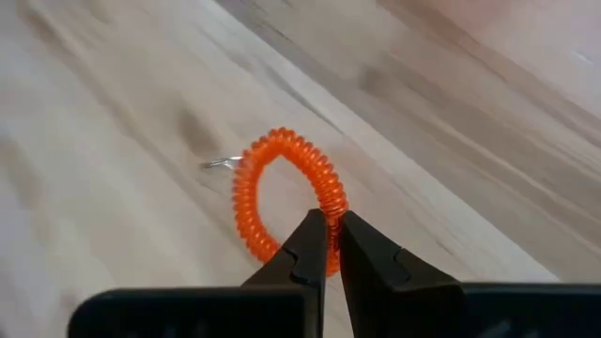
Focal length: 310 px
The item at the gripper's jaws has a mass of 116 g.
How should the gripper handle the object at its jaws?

Pinch one side of the loop gently and lift it slowly so the coil doesn't stretch or slip.

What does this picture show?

An orange coiled loop with a small metal piece lies on a light wood-grain surface, with the black jaws of a gripper over one side of it.

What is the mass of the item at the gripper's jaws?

116 g

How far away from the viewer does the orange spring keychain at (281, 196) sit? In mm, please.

159 millimetres

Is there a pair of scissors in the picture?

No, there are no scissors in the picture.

